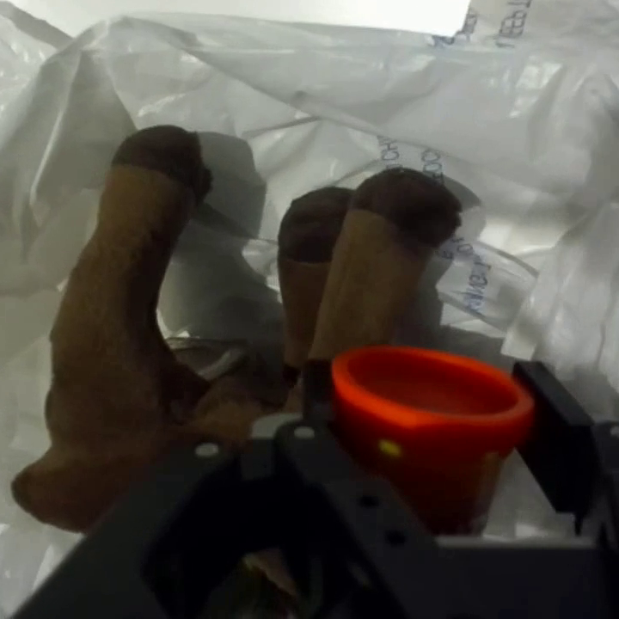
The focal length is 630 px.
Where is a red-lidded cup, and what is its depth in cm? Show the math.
Position in the image: (428, 430)
Opposite edges: (332, 378), (501, 469)
Apparent span = √((501 - 332)² + (469 - 378)²) = 192 px
Actual span ≈ 4.3 cm
Distance from the camera = focal length × actual span / apparent span = 630 × 4.3 / 192 = 14.1 cm
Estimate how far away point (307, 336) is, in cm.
19.4
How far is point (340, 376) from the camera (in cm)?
14.9
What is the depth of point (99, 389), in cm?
17.5
